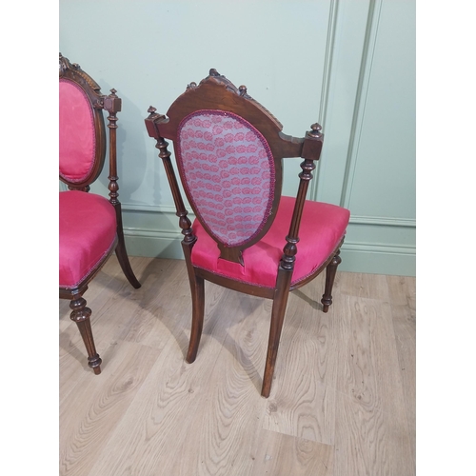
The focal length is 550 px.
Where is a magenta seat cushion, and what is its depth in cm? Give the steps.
Location: (273, 244)
Edge pixels: (195, 265), (347, 223)
Size in the image = √((347 − 195)² + (265 − 223)²) = 158 px
True size ≈ 48.0 cm
Distance from the camera = focal length × true size / size in the image = 550 × 48.0 / 158 = 167.1 cm
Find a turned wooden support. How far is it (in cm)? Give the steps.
Location: (112, 128)
Edge pixels: (112, 89), (114, 206)
Size in the image = √((114 − 112)² + (206 − 89)²) = 117 px
True size ≈ 39.2 cm
Distance from the camera = focal length × true size / size in the image = 550 × 39.2 / 117 = 184.3 cm
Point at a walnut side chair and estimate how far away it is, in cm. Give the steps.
Location: (245, 204)
Edge pixels: (202, 81), (267, 395)
Size in the image = √((267 − 202)² + (395 − 81)²) = 321 px
True size ≈ 87.8 cm
Distance from the camera = focal length × true size / size in the image = 550 × 87.8 / 321 = 150.4 cm
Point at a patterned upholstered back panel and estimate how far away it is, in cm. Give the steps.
Location: (227, 173)
Edge pixels: (206, 110), (247, 240)
Size in the image = √((247 − 206)² + (240 − 110)²) = 136 px
True size ≈ 35.8 cm
Distance from the camera = focal length × true size / size in the image = 550 × 35.8 / 136 = 144.8 cm
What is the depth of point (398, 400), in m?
1.749
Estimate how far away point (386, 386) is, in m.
1.797
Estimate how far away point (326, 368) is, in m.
1.865
